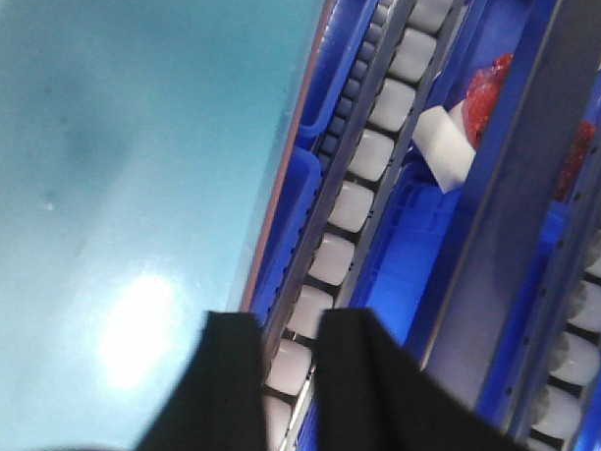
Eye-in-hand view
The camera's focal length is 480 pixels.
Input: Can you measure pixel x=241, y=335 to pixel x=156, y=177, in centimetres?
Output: about 14.6cm
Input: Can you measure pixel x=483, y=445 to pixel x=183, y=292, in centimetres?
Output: about 17.5cm
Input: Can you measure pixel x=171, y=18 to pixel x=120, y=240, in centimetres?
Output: about 11.2cm
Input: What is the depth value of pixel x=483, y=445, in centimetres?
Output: about 6.8cm
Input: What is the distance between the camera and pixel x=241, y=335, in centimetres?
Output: about 10.3cm
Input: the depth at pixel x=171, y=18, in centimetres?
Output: about 24.0cm
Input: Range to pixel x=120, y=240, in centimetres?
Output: about 22.6cm
